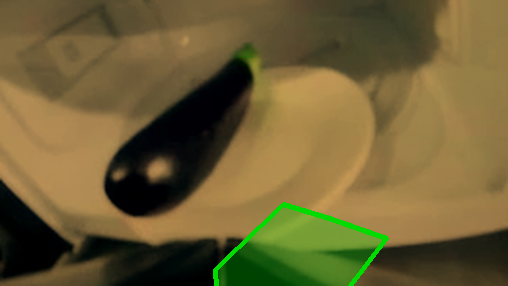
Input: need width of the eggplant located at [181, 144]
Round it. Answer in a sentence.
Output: Edge to edge, the eggplant located at [181, 144] spans 4 centimetres.
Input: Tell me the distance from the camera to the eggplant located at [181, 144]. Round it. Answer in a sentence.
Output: The distance between the camera and the eggplant located at [181, 144] comes out to 14 centimetres.
